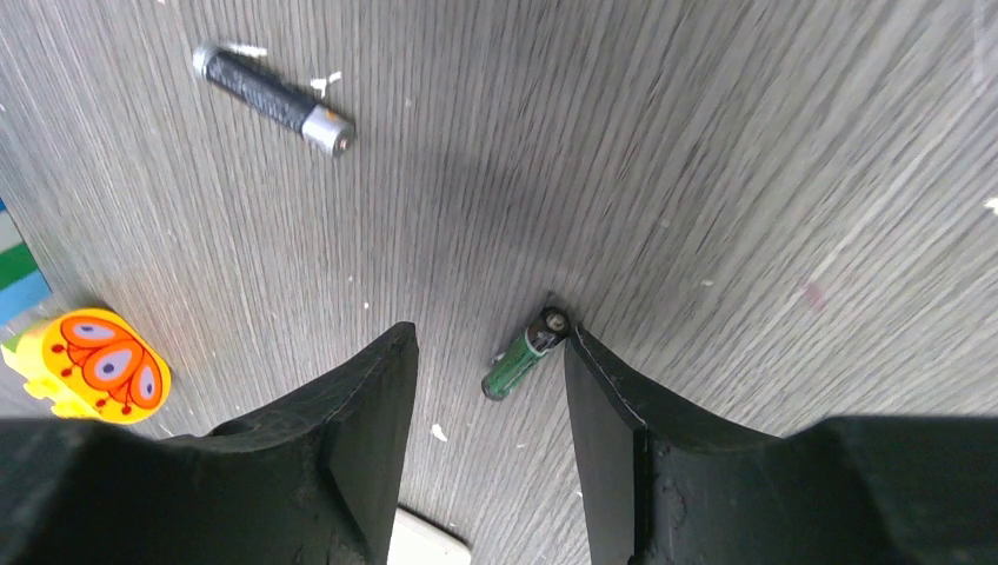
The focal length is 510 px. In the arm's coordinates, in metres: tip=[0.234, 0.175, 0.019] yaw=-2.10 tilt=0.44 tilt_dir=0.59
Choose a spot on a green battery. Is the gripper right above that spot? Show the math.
Green battery: pixel (549, 328)
Going straight down, the gripper lands at: (504, 319)
Error right in the picture ≈ 0.015 m
Error up in the picture ≈ 0.006 m
Picture right, in the arm's axes = (cos(yaw), sin(yaw)) = (cos(-2.10), sin(-2.10)) = (-0.505, -0.863)
Picture up, in the arm's axes = (-sin(yaw), cos(yaw)) = (0.863, -0.505)
Move = error right × picture right + error up × picture up = 0.015 × (-0.505, -0.863) + 0.006 × (0.863, -0.505) = (-0.002, -0.016) m
Target = tip + move = (0.234, 0.175) + (-0.002, -0.016) = (0.232, 0.159) m
Distance to move = √((-0.002)² + (-0.016)²) = 0.016 m
Lined up (within 0.02 m)? 0.016 < 0.02, so yes
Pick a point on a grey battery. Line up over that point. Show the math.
Grey battery: pixel (223, 67)
Going straight down, the gripper lands at: (504, 319)
Error right in the picture ≈ -0.075 m
Error up in the picture ≈ 0.069 m
Picture right, in the arm's axes = (cos(yaw), sin(yaw)) = (cos(-2.10), sin(-2.10)) = (-0.505, -0.863)
Picture up, in the arm's axes = (-sin(yaw), cos(yaw)) = (0.863, -0.505)
Move = error right × picture right + error up × picture up = -0.075 × (-0.505, -0.863) + 0.069 × (0.863, -0.505) = (0.097, 0.030) m
Target = tip + move = (0.234, 0.175) + (0.097, 0.030) = (0.331, 0.205) m
Distance to move = √(0.097² + 0.030²) = 0.102 m
Lined up before the move (within 0.02 m)? 0.102 ≥ 0.02, so no
